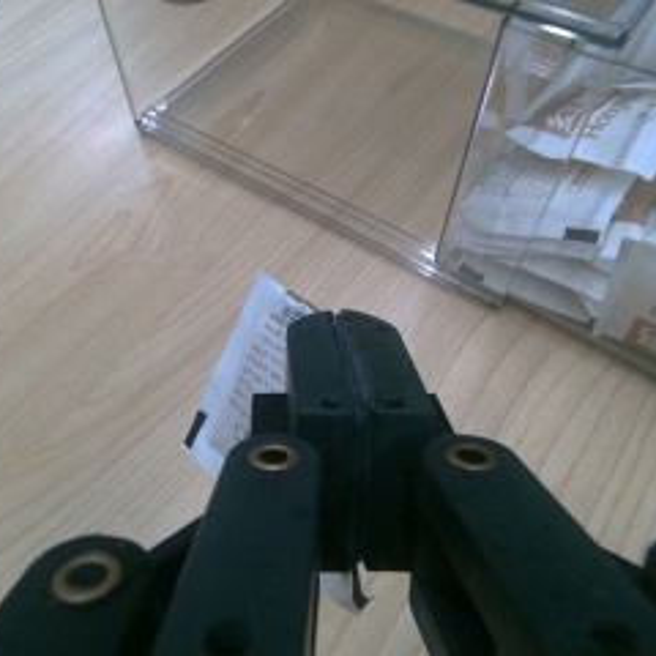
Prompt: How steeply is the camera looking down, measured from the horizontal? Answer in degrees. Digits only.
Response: 58

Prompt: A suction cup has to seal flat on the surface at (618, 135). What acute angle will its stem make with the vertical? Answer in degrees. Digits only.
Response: 16

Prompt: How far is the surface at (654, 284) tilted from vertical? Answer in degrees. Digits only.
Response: 2

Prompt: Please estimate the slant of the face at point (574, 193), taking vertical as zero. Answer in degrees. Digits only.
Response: 69

